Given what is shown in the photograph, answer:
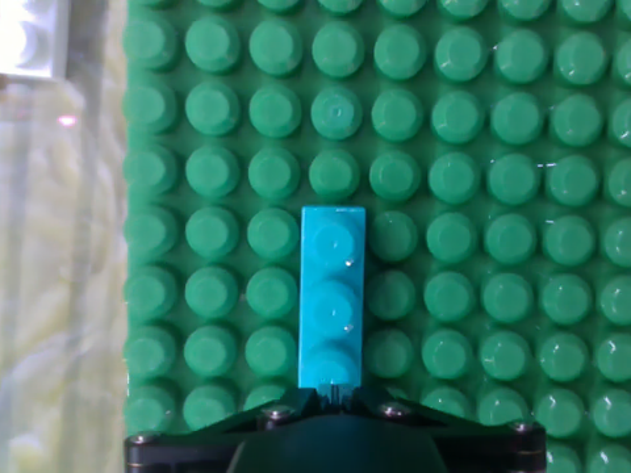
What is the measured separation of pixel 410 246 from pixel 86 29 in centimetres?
23.3

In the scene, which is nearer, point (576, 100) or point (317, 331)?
point (317, 331)

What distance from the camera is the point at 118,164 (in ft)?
1.215

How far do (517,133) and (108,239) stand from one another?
9.80 inches

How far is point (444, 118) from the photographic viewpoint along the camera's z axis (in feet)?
1.002

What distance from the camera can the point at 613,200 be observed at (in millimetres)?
312

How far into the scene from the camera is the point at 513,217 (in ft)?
1.019

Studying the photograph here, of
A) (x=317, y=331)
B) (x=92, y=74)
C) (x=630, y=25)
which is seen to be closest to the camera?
(x=317, y=331)

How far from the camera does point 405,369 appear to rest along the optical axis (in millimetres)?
318

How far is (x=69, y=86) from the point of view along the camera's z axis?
0.366 metres

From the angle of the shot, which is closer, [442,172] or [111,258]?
[442,172]

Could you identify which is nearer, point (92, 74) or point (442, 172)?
point (442, 172)

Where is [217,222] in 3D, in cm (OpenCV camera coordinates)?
(-5.1, -0.7, 31.1)

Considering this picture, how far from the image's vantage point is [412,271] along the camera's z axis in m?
0.320

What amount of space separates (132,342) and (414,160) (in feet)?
0.579

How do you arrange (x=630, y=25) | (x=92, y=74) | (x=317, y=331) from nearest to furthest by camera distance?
1. (x=317, y=331)
2. (x=630, y=25)
3. (x=92, y=74)

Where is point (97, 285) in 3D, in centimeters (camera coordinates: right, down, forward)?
(-13.4, 3.0, 37.6)

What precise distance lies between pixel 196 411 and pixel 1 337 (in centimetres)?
14.6

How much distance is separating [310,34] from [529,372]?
0.215 metres

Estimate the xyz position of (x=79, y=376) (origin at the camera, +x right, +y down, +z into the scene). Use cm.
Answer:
(-14.6, 8.7, 38.0)

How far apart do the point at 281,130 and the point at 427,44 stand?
0.292ft

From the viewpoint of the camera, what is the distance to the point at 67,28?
360 mm

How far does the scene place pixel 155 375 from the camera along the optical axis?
0.320 metres
